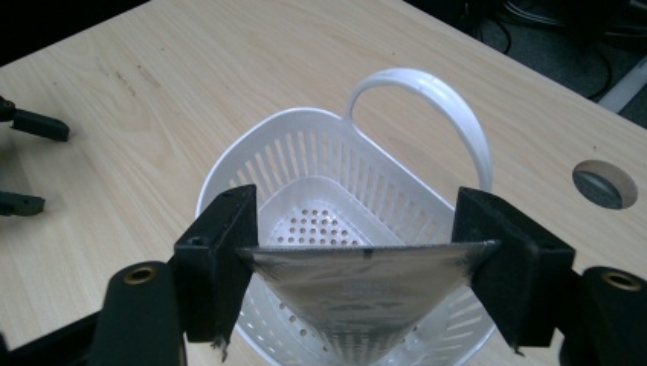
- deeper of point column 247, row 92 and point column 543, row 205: point column 247, row 92
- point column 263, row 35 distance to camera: 40.7 cm
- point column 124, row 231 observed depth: 28.0 cm
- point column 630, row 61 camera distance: 130.5 cm
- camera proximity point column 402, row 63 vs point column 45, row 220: point column 45, row 220
